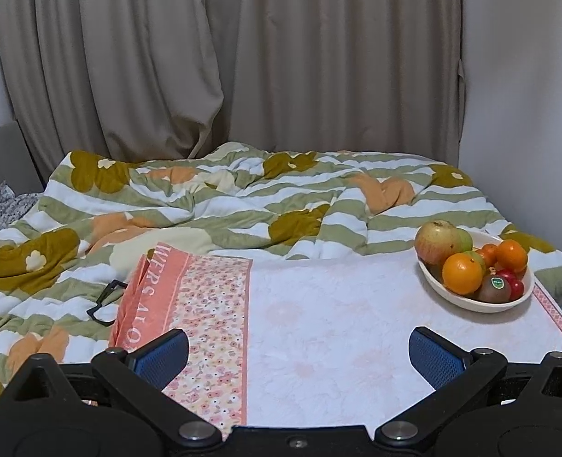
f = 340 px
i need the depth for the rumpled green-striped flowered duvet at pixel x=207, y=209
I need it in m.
1.091 m

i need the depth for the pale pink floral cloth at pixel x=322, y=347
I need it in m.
0.410 m

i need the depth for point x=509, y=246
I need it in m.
0.461 m

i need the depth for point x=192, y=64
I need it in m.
1.285 m

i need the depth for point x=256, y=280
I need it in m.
0.527 m

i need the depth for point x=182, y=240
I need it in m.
0.914 m

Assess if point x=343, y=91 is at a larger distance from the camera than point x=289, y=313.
yes

